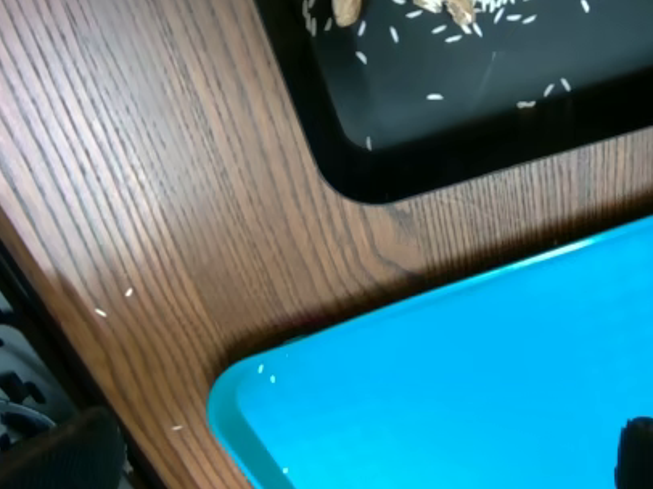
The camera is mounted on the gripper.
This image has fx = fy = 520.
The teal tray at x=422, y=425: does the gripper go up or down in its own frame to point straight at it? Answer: down
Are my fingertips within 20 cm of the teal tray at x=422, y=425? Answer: nope
